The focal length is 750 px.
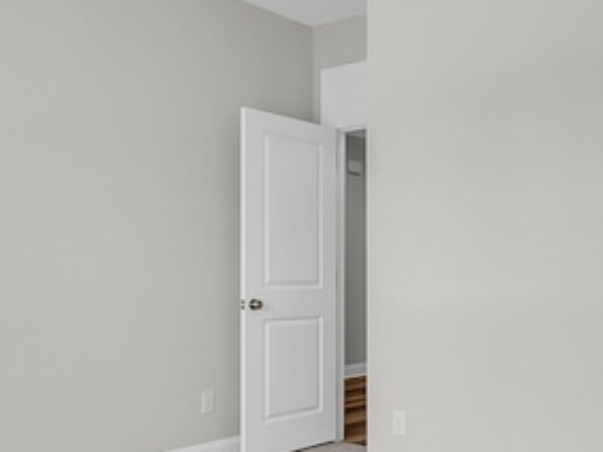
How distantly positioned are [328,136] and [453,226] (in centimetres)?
170

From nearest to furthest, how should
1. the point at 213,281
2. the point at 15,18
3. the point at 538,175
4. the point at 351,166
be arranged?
1. the point at 538,175
2. the point at 15,18
3. the point at 213,281
4. the point at 351,166

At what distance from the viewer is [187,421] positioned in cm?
446

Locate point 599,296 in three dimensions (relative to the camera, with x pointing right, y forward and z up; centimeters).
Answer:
(123, 296, -29)

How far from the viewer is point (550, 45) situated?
10.6 ft

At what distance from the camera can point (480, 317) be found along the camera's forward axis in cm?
339

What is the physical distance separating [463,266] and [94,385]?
2.01 metres

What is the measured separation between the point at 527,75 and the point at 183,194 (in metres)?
2.14

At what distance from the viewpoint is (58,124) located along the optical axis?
13.2ft

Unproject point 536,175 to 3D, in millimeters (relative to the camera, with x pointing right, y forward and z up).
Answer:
(1035, 3230, 228)

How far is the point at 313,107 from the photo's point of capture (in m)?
5.29

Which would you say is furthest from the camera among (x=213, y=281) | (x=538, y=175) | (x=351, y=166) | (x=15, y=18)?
(x=351, y=166)

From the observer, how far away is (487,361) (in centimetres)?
335

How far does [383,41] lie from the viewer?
3.93 metres

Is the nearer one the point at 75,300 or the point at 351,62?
the point at 75,300

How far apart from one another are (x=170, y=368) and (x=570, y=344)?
2325 millimetres

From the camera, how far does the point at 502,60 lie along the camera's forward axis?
3400mm

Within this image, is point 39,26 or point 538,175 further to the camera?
point 39,26

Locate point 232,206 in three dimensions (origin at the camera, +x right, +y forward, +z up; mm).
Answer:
(-402, 4794, 110)

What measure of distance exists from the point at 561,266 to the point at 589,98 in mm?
719

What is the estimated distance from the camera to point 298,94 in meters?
5.21

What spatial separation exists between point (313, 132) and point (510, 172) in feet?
6.11

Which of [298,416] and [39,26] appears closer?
[39,26]
